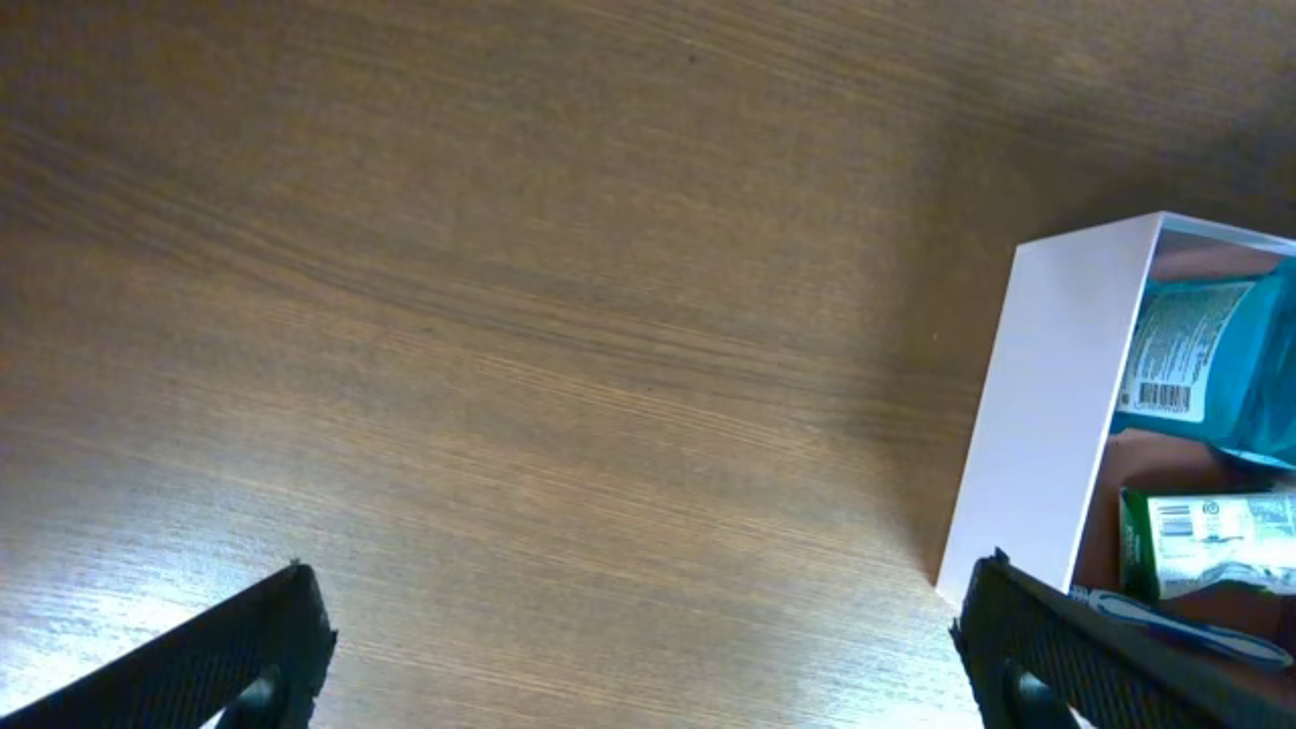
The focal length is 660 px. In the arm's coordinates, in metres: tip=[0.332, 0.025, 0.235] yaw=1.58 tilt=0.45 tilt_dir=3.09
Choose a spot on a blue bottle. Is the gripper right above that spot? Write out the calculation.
Blue bottle: pixel (1207, 391)
Where the gripper would land: (634, 425)
Error right in the picture: about 0.219 m
Error up in the picture: about 0.023 m
Picture right, in the arm's axes = (cos(yaw), sin(yaw)) = (cos(1.58), sin(1.58)) = (-0.009, 1.000)
Picture up, in the arm's axes = (-sin(yaw), cos(yaw)) = (-1.000, -0.009)
Move = error right * picture right + error up * picture up = 0.219 * (-0.009, 1.000) + 0.023 * (-1.000, -0.009) = (-0.025, 0.219) m
Goal = tip + move = (0.332, 0.025) + (-0.025, 0.219) = (0.307, 0.244) m
Length of the move = sqrt((-0.025)^2 + 0.219^2) = 0.220 m
Lined up (within 0.02 m)? 0.220 >= 0.02, so no
